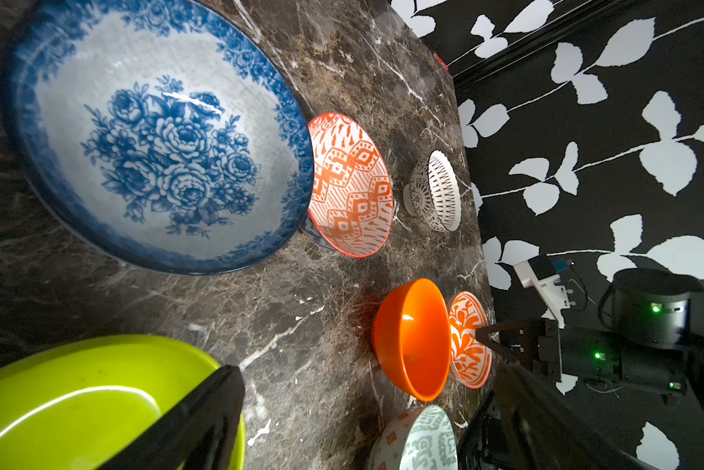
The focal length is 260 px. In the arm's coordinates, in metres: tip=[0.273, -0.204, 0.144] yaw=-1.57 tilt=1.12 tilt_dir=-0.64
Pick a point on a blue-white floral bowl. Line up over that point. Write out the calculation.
Blue-white floral bowl: pixel (157, 126)
Spot straight below the gripper: (215, 355)
Error right in the image ≈ -0.064 m
Error up in the image ≈ 0.112 m
Image right, in the arm's axes = (cos(yaw), sin(yaw)) = (cos(-1.57), sin(-1.57)) = (0.001, -1.000)
Image up, in the arm's axes = (-sin(yaw), cos(yaw)) = (1.000, 0.001)
Move = error right × image right + error up × image up = -0.064 × (0.001, -1.000) + 0.112 × (1.000, 0.001) = (0.112, 0.064) m
Target = tip + move = (0.273, -0.204) + (0.112, 0.064) = (0.385, -0.140) m
Length of the move = √(0.112² + 0.064²) = 0.129 m
Lined up before moving (within 0.02 m)? 0.129 ≥ 0.02, so no
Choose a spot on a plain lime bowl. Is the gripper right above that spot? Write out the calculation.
Plain lime bowl: pixel (87, 394)
Spot straight below the gripper: (215, 355)
Error right in the image ≈ -0.058 m
Error up in the image ≈ -0.011 m
Image right, in the arm's axes = (cos(yaw), sin(yaw)) = (cos(-1.57), sin(-1.57)) = (0.001, -1.000)
Image up, in the arm's axes = (-sin(yaw), cos(yaw)) = (1.000, 0.001)
Move = error right × image right + error up × image up = -0.058 × (0.001, -1.000) + (-0.011) × (1.000, 0.001) = (-0.011, 0.058) m
Target = tip + move = (0.273, -0.204) + (-0.011, 0.058) = (0.262, -0.146) m
Length of the move = √((-0.011)² + 0.058²) = 0.059 m
Lined up (within 0.02 m)? 0.059 ≥ 0.02, so no
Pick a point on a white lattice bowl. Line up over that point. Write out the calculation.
White lattice bowl: pixel (426, 194)
Spot straight below the gripper: (215, 355)
Error right in the image ≈ 0.203 m
Error up in the image ≈ 0.167 m
Image right, in the arm's axes = (cos(yaw), sin(yaw)) = (cos(-1.57), sin(-1.57)) = (0.001, -1.000)
Image up, in the arm's axes = (-sin(yaw), cos(yaw)) = (1.000, 0.001)
Move = error right × image right + error up × image up = 0.203 × (0.001, -1.000) + 0.167 × (1.000, 0.001) = (0.167, -0.203) m
Target = tip + move = (0.273, -0.204) + (0.167, -0.203) = (0.440, -0.407) m
Length of the move = √(0.167² + (-0.203)²) = 0.263 m
Lined up before moving (within 0.02 m)? 0.263 ≥ 0.02, so no
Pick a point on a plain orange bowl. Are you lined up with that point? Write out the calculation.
Plain orange bowl: pixel (410, 324)
Spot straight below the gripper: (215, 355)
Error right in the image ≈ 0.215 m
Error up in the image ≈ 0.019 m
Image right, in the arm's axes = (cos(yaw), sin(yaw)) = (cos(-1.57), sin(-1.57)) = (0.001, -1.000)
Image up, in the arm's axes = (-sin(yaw), cos(yaw)) = (1.000, 0.001)
Move = error right × image right + error up × image up = 0.215 × (0.001, -1.000) + 0.019 × (1.000, 0.001) = (0.019, -0.215) m
Target = tip + move = (0.273, -0.204) + (0.019, -0.215) = (0.292, -0.419) m
Length of the move = √(0.019² + (-0.215)²) = 0.216 m
Lined up (within 0.02 m)? 0.216 ≥ 0.02, so no
